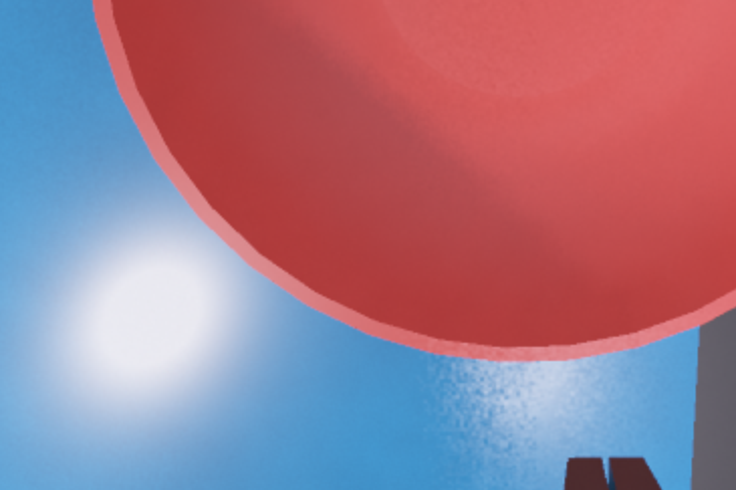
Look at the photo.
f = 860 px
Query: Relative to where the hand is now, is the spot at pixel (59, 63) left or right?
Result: The lateral correction needed for the spot at pixel (59, 63) is to the left.
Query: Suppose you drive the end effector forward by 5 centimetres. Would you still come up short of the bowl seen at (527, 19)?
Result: yes
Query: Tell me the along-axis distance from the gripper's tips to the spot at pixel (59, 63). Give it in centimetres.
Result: The remaining forward travel before the fingers are even with the spot at pixel (59, 63) is 9.7 centimetres.
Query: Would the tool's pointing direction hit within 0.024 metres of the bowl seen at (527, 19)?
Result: no
